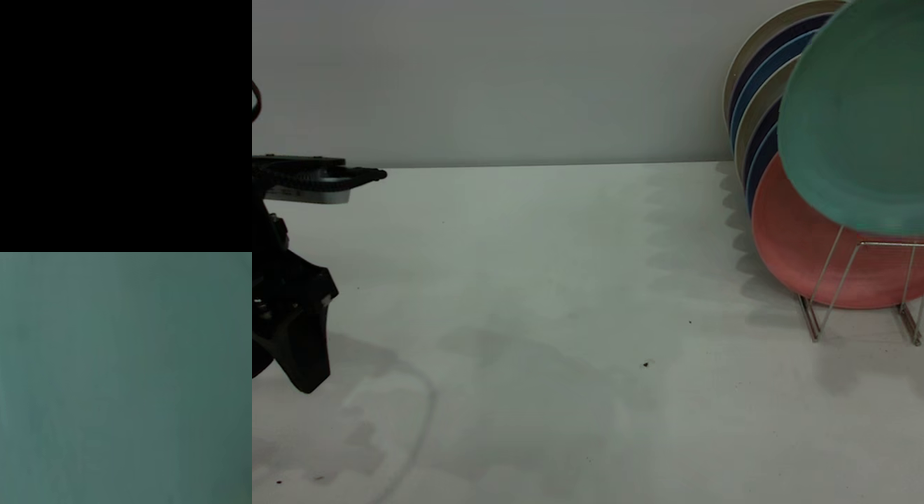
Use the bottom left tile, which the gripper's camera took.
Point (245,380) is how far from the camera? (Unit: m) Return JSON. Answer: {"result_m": 0.155}
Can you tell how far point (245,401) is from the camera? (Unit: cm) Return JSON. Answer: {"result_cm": 15.6}
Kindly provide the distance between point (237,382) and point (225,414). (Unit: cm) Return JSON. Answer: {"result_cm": 1.1}
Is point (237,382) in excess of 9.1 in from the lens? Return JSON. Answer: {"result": false}
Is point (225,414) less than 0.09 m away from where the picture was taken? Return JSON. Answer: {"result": false}
